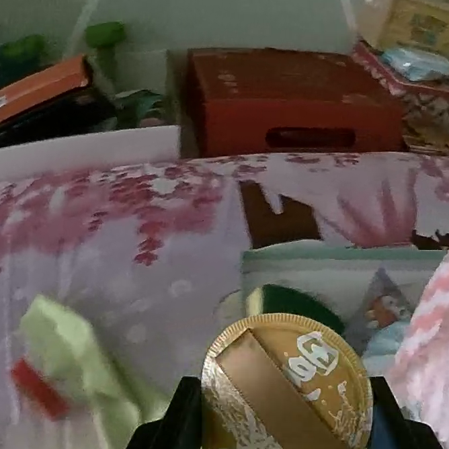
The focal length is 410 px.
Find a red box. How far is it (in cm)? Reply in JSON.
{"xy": [245, 100], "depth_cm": 55.1}
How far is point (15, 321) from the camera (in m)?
0.32
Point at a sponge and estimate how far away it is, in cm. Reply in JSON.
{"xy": [271, 297], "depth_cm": 29.6}
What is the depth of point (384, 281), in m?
0.37
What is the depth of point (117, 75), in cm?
65.9
